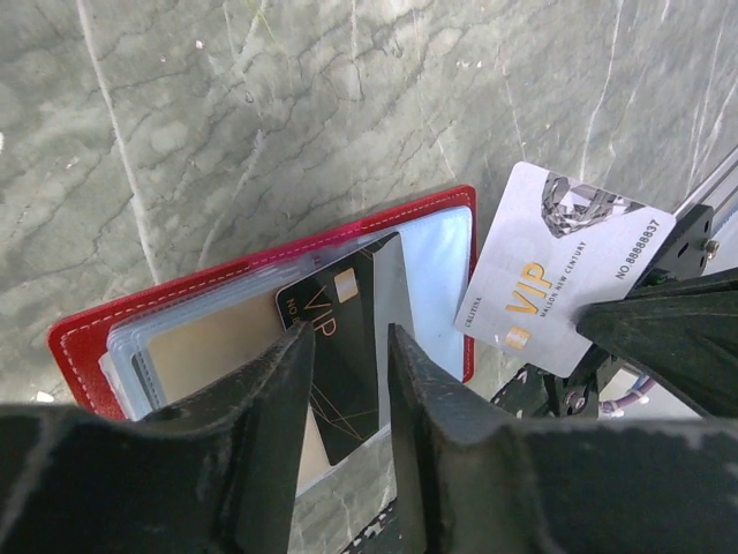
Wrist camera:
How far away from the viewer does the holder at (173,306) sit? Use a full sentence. The holder at (173,306) appears at a camera distance of 5.3 in.
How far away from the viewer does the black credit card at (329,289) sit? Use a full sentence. The black credit card at (329,289) appears at a camera distance of 6.1 in.
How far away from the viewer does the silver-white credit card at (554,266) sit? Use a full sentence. The silver-white credit card at (554,266) appears at a camera distance of 6.7 in.
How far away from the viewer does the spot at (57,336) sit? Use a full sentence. The spot at (57,336) appears at a camera distance of 4.8 in.
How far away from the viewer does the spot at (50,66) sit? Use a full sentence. The spot at (50,66) appears at a camera distance of 4.1 in.
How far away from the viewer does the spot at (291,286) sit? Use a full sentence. The spot at (291,286) appears at a camera distance of 5.7 in.
